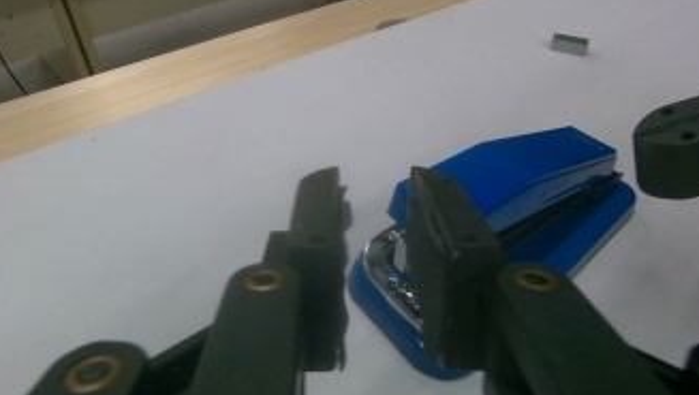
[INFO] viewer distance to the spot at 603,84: 30 cm
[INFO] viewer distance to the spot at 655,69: 32 cm
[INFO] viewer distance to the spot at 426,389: 16 cm
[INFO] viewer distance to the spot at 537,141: 18 cm
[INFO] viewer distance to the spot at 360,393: 15 cm
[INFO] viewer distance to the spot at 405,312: 16 cm
